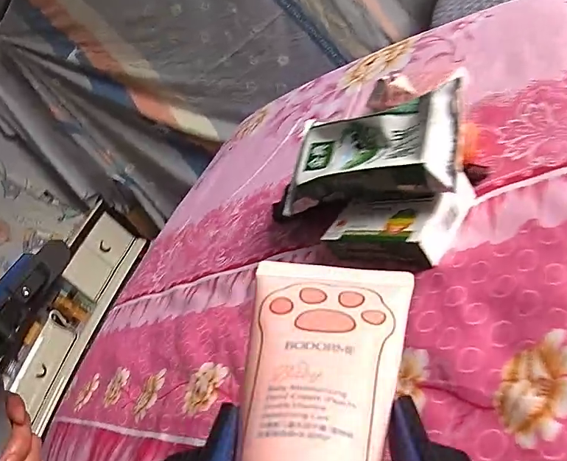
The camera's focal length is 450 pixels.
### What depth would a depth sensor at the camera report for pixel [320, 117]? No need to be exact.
roughly 0.59 m

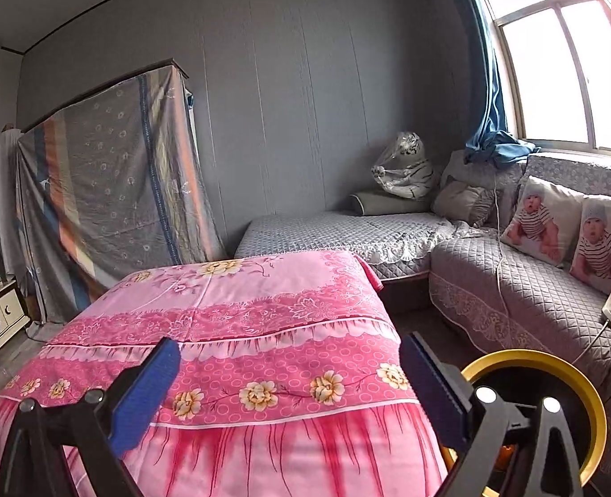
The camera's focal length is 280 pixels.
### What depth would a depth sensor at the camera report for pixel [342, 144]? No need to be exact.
roughly 2.02 m

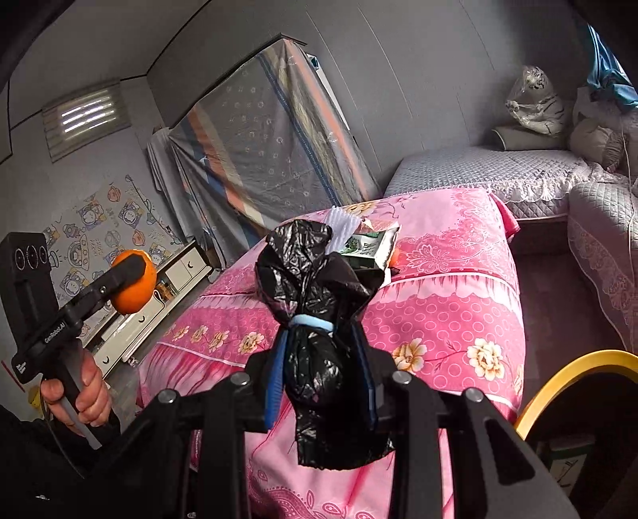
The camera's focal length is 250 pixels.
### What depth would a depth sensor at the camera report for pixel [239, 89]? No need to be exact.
roughly 1.33 m

